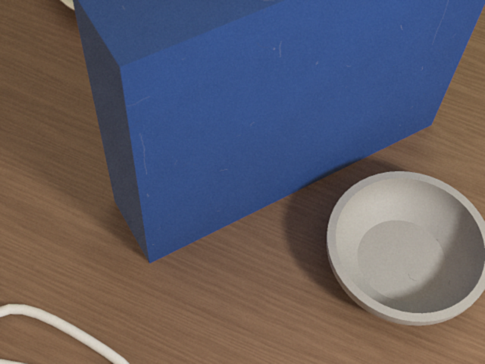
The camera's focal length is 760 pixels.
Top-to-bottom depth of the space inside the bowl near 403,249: 2.3cm
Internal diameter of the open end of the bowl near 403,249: 8.7cm
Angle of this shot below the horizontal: 59°
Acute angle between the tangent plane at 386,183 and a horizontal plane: 83°
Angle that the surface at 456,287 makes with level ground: 39°
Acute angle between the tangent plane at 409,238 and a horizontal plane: 0°
